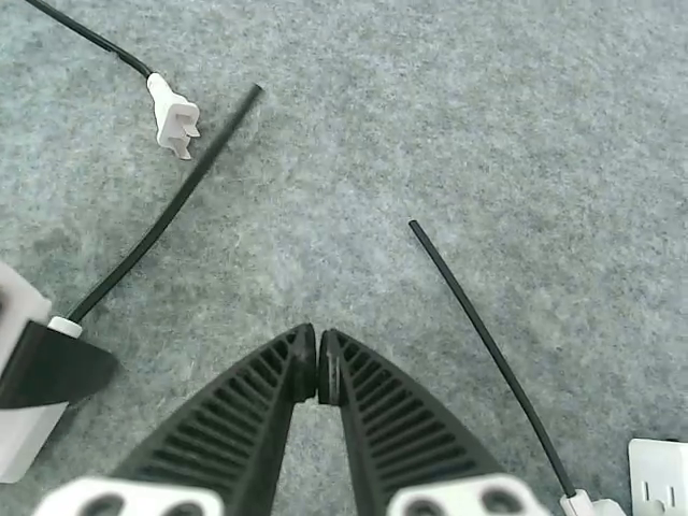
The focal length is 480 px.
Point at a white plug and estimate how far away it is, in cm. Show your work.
Location: (175, 113)
Opposite edges: (156, 118), (198, 111)
Apparent size = √((198 − 156)² + (118 − 111)²) = 43 px
Real size ≈ 1.9 cm
Depth = focal length × real size / apparent size = 480 × 1.9 / 43 = 21.2 cm
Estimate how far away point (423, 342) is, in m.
0.215
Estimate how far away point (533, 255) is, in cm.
24.1
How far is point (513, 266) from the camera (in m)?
0.237
